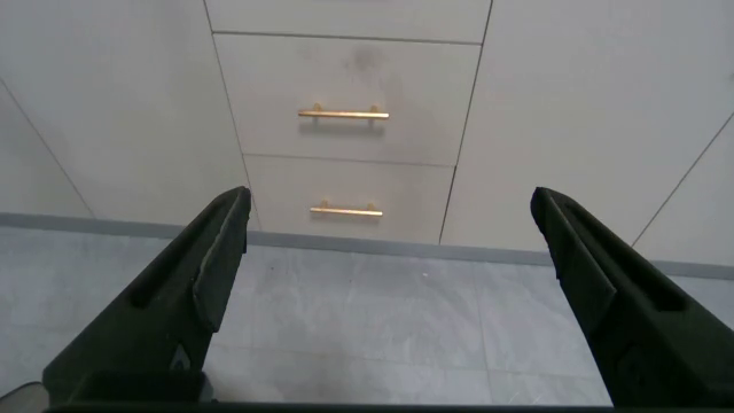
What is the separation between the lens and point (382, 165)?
690 millimetres

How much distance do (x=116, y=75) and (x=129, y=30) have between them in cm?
9.0

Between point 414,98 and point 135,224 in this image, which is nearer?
point 414,98

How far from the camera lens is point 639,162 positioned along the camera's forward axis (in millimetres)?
654

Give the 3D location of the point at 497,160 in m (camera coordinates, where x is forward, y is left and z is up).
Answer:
(0.667, -0.233, 0.079)

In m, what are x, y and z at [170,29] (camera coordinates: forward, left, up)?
(0.550, 0.288, 0.258)

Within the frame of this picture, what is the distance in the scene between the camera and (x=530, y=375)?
2.381 feet

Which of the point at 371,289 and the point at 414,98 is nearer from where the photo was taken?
the point at 414,98

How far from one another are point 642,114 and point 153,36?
76.6 cm

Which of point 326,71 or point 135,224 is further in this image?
point 135,224

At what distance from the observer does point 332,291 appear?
0.848 metres

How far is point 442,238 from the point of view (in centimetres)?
81.0

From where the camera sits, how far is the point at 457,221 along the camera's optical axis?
77.7 cm

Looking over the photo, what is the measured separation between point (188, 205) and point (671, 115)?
0.909 meters

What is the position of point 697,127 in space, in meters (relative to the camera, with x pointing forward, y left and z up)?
(0.600, -0.532, 0.123)

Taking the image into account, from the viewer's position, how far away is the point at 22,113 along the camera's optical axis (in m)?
0.684

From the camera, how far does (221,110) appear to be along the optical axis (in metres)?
0.638

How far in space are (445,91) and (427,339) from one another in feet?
1.611

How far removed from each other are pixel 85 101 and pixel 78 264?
0.476m

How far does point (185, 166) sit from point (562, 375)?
2.767 feet

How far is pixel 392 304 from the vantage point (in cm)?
82.8
